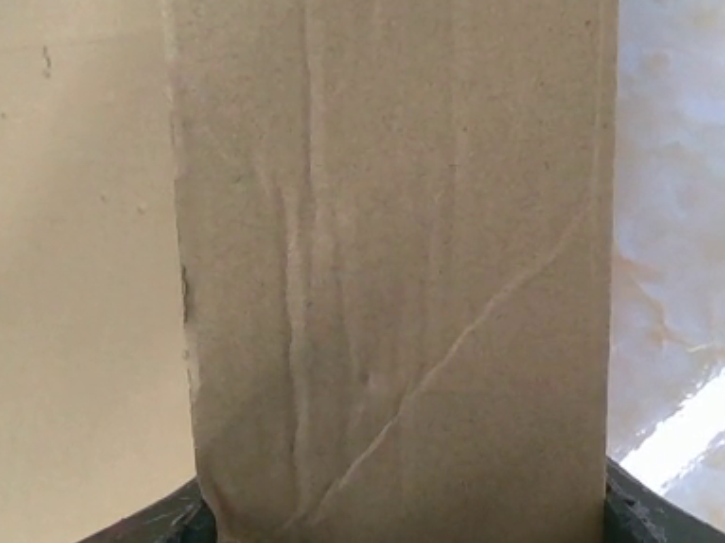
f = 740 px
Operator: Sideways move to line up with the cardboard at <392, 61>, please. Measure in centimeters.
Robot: Left by 0.2cm
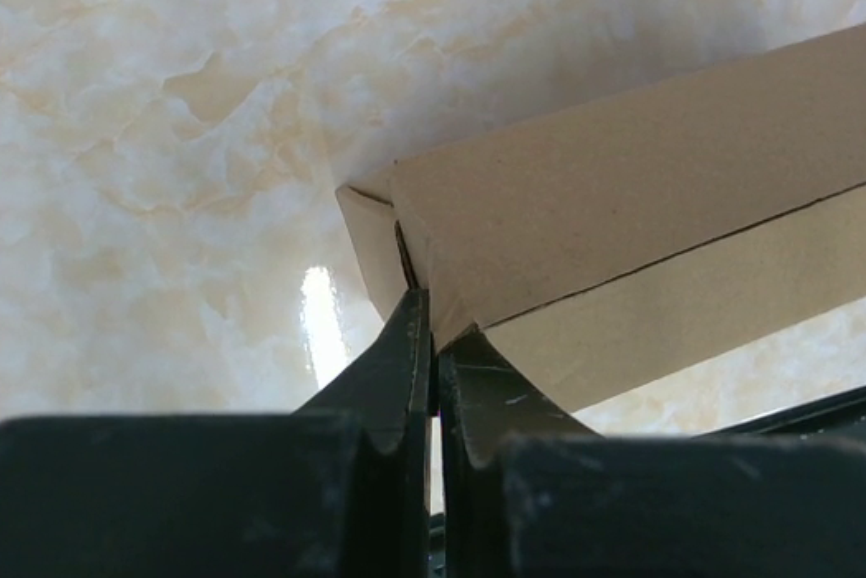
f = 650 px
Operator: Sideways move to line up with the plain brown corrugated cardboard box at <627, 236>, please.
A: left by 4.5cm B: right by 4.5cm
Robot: B
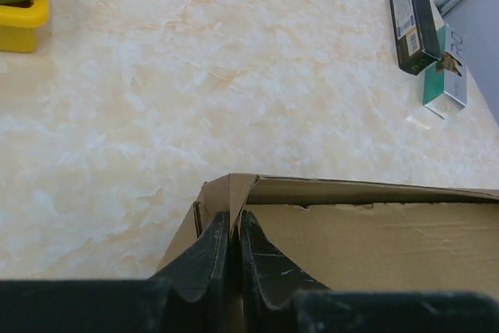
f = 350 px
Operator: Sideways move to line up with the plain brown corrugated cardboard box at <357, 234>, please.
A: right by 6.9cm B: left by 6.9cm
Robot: A
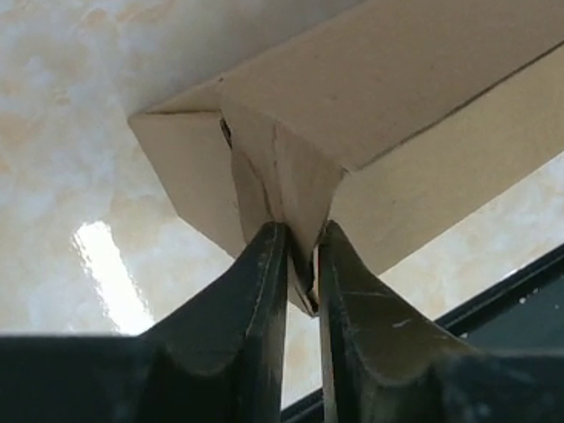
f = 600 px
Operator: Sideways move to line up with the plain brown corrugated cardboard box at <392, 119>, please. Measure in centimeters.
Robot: Right by 1.8cm
